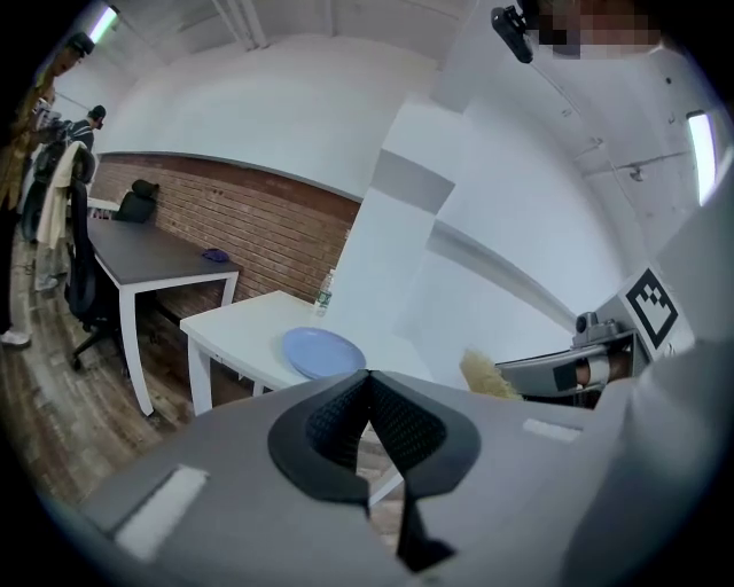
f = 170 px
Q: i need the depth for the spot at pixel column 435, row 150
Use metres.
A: Estimated at 0.708 m.
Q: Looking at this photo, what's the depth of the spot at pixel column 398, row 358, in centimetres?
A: Around 69.1 cm.
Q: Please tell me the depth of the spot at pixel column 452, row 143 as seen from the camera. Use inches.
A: 27.8 in.
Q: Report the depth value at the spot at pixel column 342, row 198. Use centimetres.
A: Its depth is about 103.0 cm.
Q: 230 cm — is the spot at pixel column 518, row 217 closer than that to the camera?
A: yes
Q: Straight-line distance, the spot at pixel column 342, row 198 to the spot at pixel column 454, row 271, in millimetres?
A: They're about 910 mm apart.
